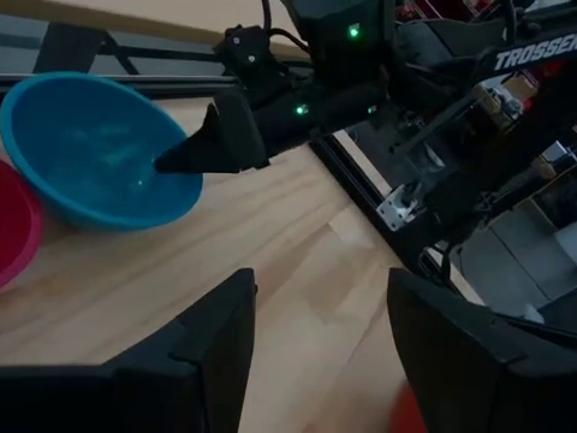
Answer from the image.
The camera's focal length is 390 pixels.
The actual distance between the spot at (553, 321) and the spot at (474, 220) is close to 1.258m.
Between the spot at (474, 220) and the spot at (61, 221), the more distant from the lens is the spot at (474, 220).
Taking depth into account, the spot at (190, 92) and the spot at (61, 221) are 0.285m apart.
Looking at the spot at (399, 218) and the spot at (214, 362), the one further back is the spot at (399, 218).
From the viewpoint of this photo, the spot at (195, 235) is 0.403m away.
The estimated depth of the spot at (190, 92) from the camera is 0.537m.
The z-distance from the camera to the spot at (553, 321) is 1.507m.
